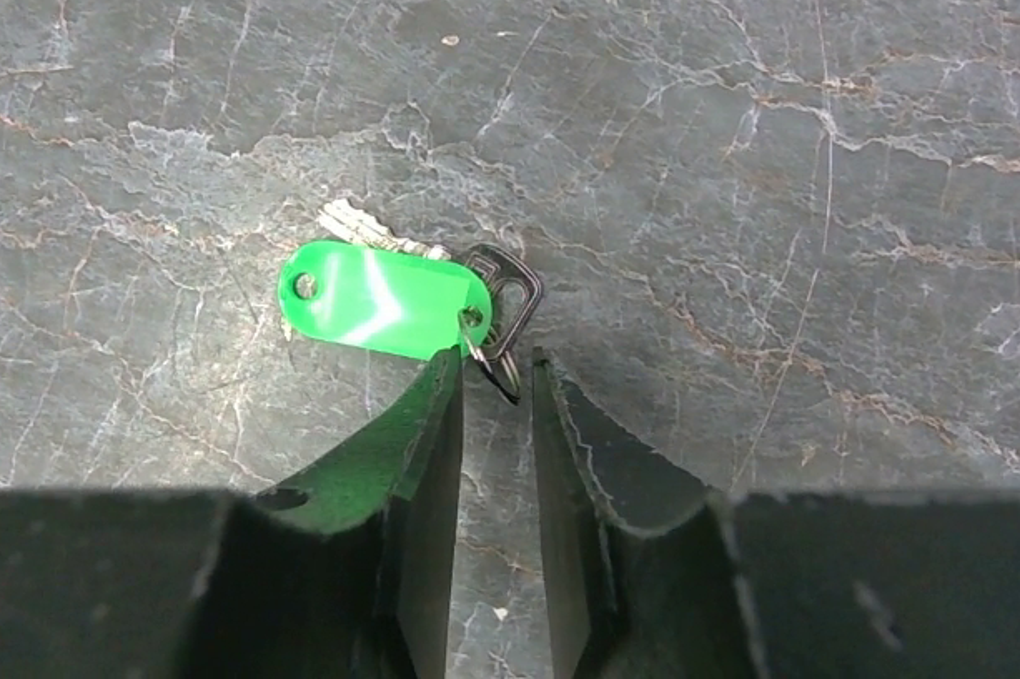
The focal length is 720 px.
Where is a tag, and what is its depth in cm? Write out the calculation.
Location: (376, 300)
Edges: (281, 281), (490, 321)
Size in the image = sqrt((490 - 281)**2 + (321 - 281)**2) = 213 px
Real size ~ 4.8 cm
Distance from the camera = focal length * real size / size in the image = 720 * 4.8 / 213 = 16.2 cm
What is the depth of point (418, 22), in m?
0.164
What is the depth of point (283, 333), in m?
0.163
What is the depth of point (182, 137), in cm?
16.6
